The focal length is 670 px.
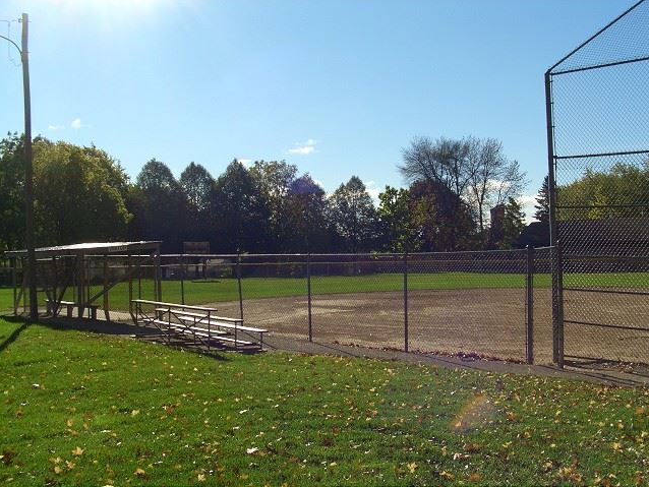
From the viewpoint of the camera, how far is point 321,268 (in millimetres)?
59752

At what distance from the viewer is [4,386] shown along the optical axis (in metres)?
9.36

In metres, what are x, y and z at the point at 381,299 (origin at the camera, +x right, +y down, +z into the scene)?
(2.57, 2.50, 29.86)

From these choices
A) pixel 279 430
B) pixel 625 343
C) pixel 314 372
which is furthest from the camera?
pixel 625 343

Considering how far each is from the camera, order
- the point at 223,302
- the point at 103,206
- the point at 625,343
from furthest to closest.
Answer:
1. the point at 103,206
2. the point at 223,302
3. the point at 625,343

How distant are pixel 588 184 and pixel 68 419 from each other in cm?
810

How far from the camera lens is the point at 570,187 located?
10632 millimetres

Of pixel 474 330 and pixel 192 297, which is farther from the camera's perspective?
pixel 192 297

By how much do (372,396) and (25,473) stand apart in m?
3.95

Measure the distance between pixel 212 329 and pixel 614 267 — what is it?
875 cm

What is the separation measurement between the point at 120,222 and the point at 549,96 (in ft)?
172

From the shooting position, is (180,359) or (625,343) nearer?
(180,359)

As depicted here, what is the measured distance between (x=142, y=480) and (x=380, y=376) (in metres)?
4.71

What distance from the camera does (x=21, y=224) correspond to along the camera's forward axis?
6078 centimetres

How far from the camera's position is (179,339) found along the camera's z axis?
14.3 metres

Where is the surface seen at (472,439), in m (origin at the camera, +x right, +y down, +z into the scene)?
(1.34, 1.78, 6.07)

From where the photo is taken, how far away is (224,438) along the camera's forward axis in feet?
20.9

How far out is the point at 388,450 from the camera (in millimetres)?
5845

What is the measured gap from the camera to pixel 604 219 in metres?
10.4

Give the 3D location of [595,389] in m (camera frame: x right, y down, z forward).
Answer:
(3.42, 1.85, 8.43)

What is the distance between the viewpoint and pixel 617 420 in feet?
22.0

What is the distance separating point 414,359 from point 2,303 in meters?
24.3

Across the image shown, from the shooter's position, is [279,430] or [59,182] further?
[59,182]
